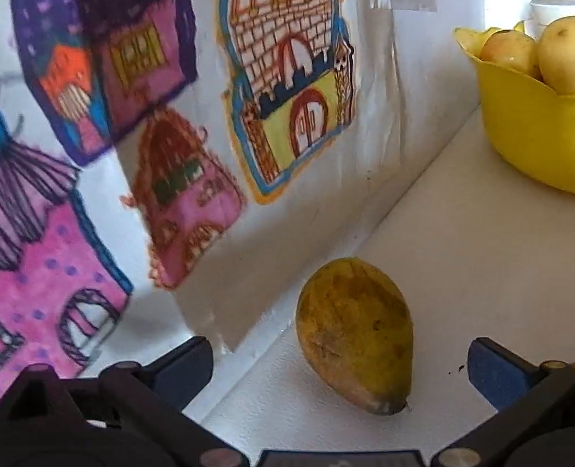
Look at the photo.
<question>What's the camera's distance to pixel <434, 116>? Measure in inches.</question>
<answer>approximately 11.7 inches</answer>
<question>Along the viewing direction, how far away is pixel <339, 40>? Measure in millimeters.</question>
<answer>approximately 177 millimeters</answer>
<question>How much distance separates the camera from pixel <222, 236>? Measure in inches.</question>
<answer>approximately 6.0 inches</answer>
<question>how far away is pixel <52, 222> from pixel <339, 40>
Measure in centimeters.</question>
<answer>approximately 14.6 centimeters</answer>
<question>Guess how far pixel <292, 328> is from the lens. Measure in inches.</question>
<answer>approximately 8.2 inches</answer>
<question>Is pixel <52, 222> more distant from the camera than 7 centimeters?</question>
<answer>yes</answer>
